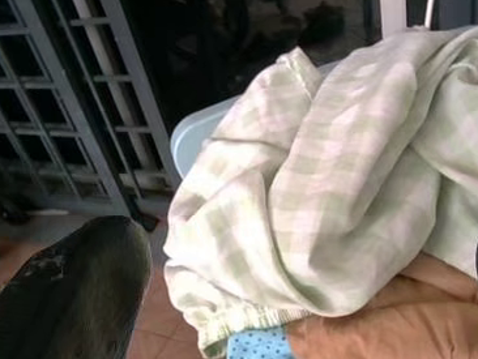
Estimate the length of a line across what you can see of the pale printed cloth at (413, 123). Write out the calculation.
Physical size ≈ 14.4 cm
Opposite edges: (396, 35), (440, 258)
Size in the image = √((440 - 396)² + (258 - 35)²) = 227 px
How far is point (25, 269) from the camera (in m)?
0.074
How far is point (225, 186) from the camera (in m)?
0.343
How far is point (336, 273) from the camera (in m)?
0.291
